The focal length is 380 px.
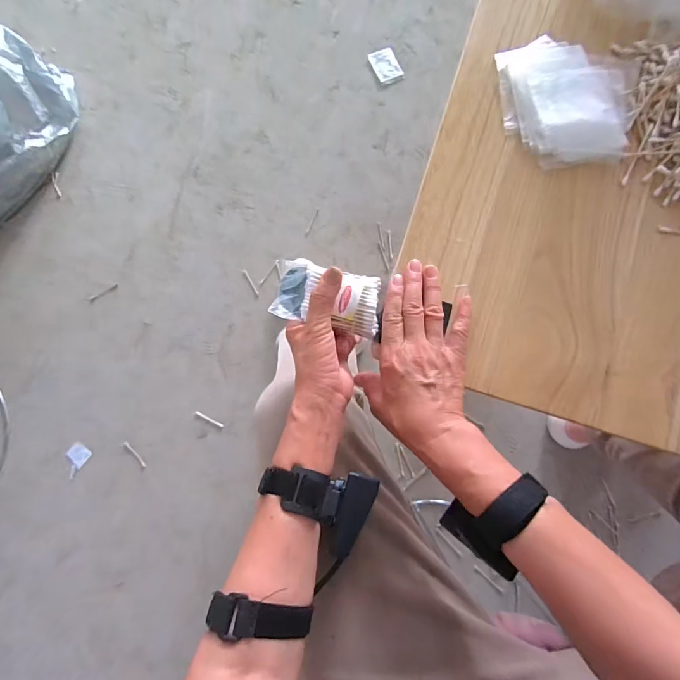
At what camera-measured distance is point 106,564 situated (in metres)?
0.855

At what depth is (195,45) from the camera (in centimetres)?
104.2

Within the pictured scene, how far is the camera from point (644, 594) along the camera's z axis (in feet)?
0.786

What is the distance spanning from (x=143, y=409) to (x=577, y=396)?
2.875 feet

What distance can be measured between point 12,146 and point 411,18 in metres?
1.055

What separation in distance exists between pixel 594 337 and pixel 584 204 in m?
0.141

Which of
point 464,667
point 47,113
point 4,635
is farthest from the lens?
point 47,113

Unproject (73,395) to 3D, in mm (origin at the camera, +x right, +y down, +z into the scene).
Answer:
(-632, 131, 903)

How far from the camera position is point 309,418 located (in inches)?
13.29

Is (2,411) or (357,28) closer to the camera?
(2,411)

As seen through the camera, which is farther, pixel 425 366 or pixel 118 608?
pixel 118 608

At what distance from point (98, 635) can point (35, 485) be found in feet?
1.182

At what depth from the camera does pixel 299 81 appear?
0.998 metres

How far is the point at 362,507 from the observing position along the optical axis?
344mm

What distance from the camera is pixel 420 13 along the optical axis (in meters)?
1.030

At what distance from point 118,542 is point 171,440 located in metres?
0.252

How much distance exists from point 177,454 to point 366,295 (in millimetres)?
708

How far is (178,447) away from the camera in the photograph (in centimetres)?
88.0

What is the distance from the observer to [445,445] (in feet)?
1.039

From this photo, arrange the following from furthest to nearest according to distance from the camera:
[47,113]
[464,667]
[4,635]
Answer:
[47,113], [4,635], [464,667]

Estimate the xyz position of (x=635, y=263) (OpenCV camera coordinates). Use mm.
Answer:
(301, -78, 388)

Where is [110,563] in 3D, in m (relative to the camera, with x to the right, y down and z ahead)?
(-0.514, 0.501, 0.854)

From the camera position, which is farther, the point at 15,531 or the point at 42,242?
the point at 42,242
